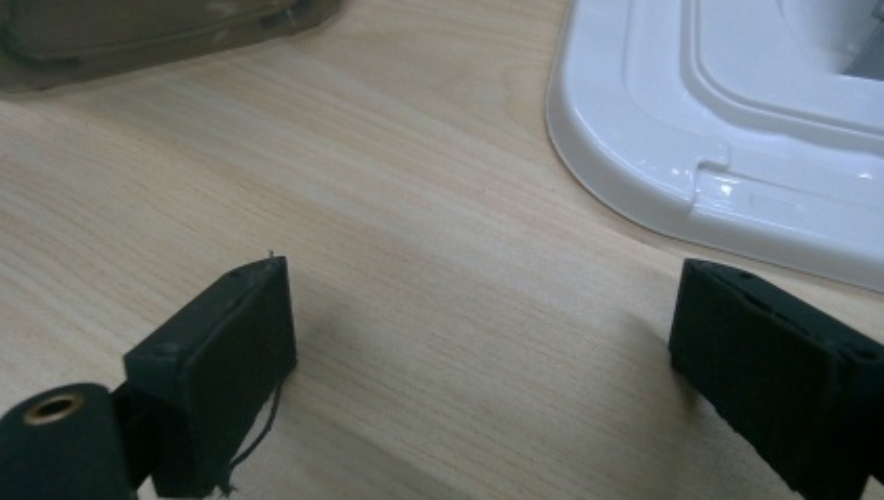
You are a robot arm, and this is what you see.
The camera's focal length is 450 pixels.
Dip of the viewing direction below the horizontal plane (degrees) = 61
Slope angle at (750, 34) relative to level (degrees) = 1
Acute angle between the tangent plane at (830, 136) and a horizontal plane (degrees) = 44
